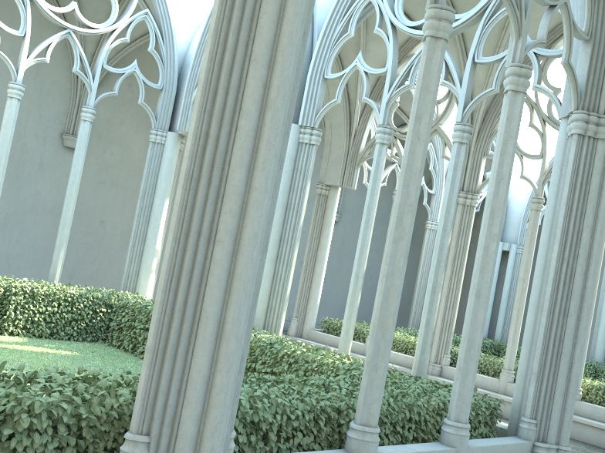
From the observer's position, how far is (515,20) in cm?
622

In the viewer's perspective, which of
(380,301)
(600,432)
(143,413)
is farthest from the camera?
(600,432)

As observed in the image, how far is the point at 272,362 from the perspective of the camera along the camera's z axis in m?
8.86

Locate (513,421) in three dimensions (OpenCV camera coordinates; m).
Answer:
(2.28, 2.10, 7.24)

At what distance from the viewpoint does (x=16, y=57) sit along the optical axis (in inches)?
612

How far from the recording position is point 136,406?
3788mm

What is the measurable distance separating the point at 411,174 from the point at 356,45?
10.7m

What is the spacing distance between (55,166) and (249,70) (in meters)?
13.6

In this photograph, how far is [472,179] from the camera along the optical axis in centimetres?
1369

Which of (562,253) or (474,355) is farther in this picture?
(562,253)

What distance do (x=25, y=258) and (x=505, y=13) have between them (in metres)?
12.2

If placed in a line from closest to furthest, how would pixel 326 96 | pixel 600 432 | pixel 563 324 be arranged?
pixel 563 324, pixel 600 432, pixel 326 96

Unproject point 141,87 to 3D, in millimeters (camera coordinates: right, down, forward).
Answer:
(-3012, -2608, 13046)

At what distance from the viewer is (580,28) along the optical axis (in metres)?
7.44

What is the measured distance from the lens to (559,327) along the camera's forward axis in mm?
6988

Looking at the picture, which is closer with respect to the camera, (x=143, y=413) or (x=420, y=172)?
(x=143, y=413)

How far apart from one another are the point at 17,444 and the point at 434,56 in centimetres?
389

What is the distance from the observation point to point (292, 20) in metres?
3.93

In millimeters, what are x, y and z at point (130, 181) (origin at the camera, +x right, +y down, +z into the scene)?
(-4371, -1145, 17665)

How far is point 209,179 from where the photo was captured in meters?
3.89

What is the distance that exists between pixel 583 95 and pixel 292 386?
14.4 feet

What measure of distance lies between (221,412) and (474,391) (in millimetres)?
4184
